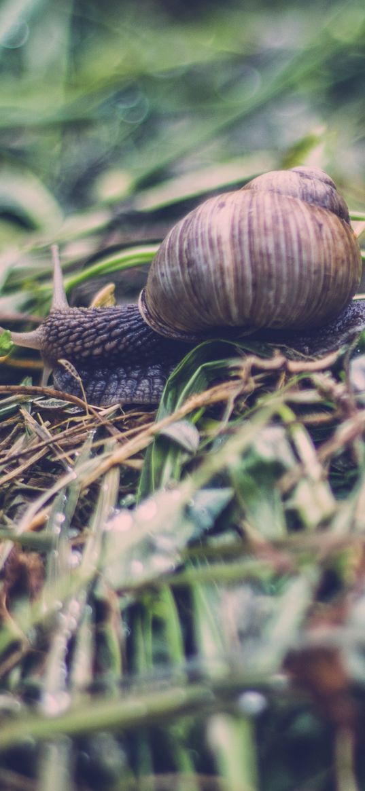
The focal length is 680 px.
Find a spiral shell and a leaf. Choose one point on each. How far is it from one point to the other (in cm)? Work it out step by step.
Spiral shell: at (256, 259), depth ≈ 11.6 cm
Leaf: at (173, 398), depth ≈ 11.6 cm
Offset in the image plane ≈ 2.7 cm
Depth offset = 11.6 - 11.6 = 0.0 cm
Total distance = sqrt(offset in the image plane^2 + depth offset^2) = sqrt(2.7^2 + 0.0^2) = 2.7 cm
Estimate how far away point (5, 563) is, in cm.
9.8
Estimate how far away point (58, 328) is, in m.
0.134
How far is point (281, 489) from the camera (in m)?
0.094
